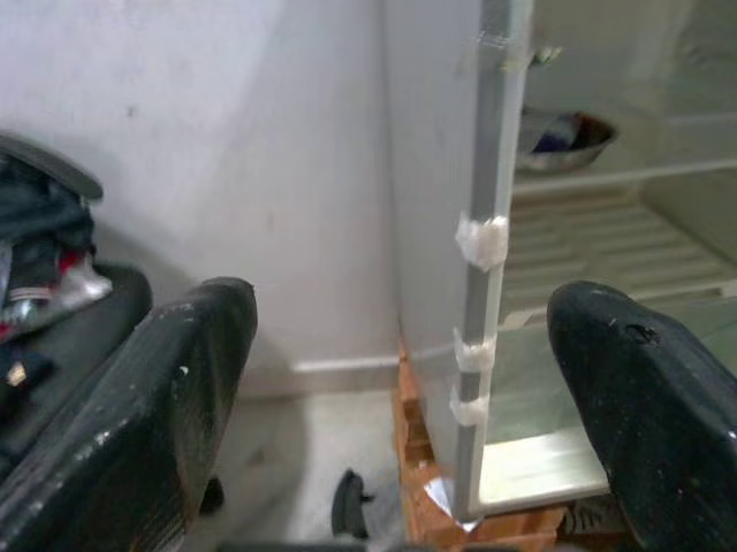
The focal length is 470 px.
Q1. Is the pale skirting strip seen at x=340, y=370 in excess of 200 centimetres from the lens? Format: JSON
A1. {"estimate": false}

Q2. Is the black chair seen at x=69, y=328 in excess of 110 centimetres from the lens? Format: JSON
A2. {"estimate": false}

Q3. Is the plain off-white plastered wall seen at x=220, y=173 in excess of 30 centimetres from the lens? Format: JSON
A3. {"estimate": true}

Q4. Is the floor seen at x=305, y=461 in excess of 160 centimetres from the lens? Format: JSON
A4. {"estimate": false}

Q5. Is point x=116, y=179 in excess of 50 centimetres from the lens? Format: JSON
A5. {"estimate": true}

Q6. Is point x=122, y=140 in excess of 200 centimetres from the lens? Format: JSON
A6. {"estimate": false}

